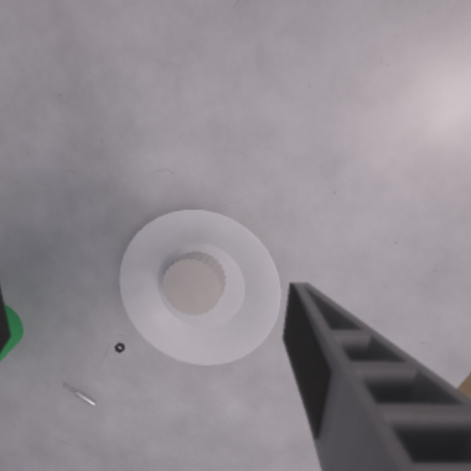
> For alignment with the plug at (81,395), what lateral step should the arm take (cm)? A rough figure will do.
11 centimetres to the left
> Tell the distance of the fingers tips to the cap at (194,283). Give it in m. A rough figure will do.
About 0.28 metres
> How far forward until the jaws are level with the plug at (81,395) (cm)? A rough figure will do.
About 28 centimetres
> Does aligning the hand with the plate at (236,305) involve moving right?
Yep
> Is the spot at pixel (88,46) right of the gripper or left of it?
Left
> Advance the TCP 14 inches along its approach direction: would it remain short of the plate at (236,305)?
Nope
